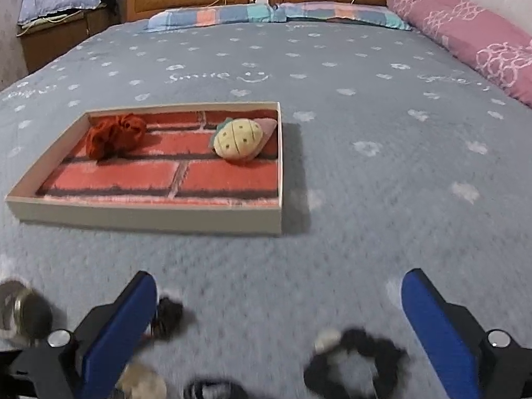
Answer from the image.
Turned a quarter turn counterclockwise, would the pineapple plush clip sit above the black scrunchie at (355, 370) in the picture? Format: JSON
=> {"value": "no"}
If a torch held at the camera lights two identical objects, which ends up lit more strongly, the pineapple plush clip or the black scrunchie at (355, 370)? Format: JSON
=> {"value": "the black scrunchie"}
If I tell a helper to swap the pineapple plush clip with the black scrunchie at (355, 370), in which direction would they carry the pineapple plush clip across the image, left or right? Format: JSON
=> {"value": "right"}
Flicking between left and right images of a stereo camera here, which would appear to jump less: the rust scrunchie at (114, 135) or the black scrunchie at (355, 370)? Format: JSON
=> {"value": "the rust scrunchie"}
